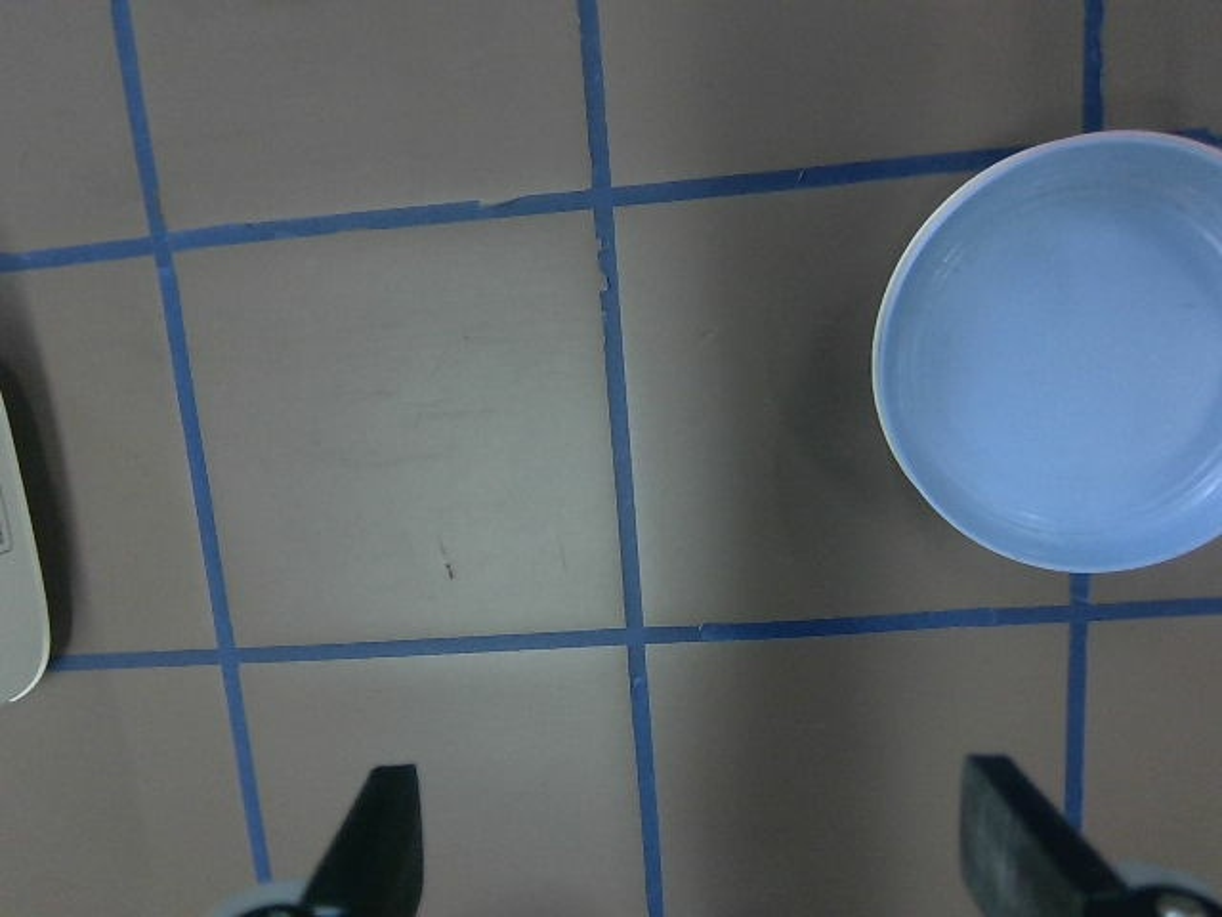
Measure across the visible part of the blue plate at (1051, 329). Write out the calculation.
Actual size ≈ 20.6 cm
Edges: (1047, 144), (1047, 566)
Apparent size = 566 - 144 = 422 px
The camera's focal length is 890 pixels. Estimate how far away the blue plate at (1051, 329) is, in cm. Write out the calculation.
Depth = focal length × actual size / apparent size = 890 × 20.6 / 422 = 43.4 cm
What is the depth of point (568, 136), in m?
0.454
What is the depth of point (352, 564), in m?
0.508
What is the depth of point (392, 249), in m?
0.471
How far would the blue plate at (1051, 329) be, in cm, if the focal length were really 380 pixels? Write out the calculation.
Depth = focal length × actual size / apparent size = 380 × 20.6 / 422 = 18.5 cm
